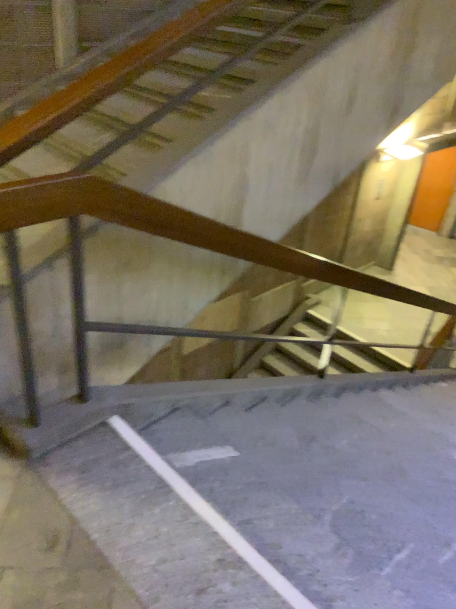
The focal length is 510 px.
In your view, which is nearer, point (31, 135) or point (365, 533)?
point (31, 135)

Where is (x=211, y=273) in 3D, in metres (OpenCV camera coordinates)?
(-0.07, -0.11, 2.38)

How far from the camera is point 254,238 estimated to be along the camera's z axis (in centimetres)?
220

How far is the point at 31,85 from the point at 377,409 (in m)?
3.34

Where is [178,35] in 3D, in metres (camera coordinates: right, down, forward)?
(-0.17, -0.91, 1.77)

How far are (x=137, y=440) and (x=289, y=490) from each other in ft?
2.14

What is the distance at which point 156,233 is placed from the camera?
5.79ft

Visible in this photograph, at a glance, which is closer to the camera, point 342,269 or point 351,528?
point 351,528

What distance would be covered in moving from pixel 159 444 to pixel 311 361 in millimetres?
1618

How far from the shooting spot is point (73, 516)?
5.11 ft

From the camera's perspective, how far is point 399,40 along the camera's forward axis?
2623 millimetres

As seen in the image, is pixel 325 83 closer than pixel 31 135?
No

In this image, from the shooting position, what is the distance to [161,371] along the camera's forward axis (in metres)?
2.41

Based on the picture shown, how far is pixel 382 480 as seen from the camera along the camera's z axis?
247 centimetres

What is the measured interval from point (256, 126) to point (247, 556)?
163cm

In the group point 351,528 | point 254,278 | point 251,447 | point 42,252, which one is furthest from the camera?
point 254,278

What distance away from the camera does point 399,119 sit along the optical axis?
299 centimetres

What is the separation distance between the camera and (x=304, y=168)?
8.29 ft

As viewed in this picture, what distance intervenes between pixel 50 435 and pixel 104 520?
38 cm

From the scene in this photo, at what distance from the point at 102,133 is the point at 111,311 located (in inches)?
58.5

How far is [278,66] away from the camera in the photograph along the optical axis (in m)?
3.11

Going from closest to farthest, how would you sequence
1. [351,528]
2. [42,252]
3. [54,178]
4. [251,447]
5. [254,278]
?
[54,178] → [42,252] → [351,528] → [251,447] → [254,278]

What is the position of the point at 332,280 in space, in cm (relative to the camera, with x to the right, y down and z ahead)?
(59, -10, 284)
